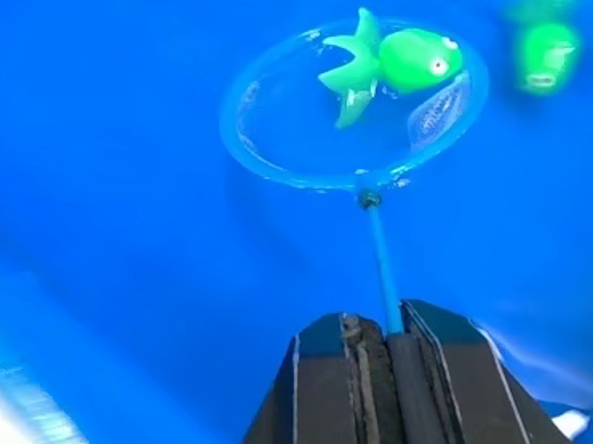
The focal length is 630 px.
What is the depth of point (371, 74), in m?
0.173
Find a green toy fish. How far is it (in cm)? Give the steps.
Pixel: (414, 58)
Endpoints: (321, 82), (430, 32)
Span in pixels = √((430 − 321)² + (82 − 32)²) = 120 px
True span ≈ 3.2 cm
Distance = focal length × true span / span in pixels = 630 × 3.2 / 120 = 16.8 cm
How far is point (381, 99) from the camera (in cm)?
17.7
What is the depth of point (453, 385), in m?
0.069
